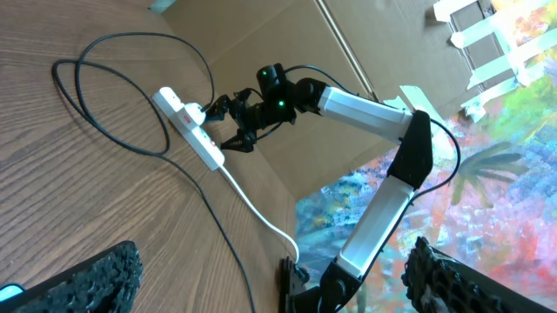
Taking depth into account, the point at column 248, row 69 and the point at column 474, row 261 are 1202mm apart.
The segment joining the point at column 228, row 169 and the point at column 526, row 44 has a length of 984mm.
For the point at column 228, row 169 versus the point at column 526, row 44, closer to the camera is the point at column 228, row 169.
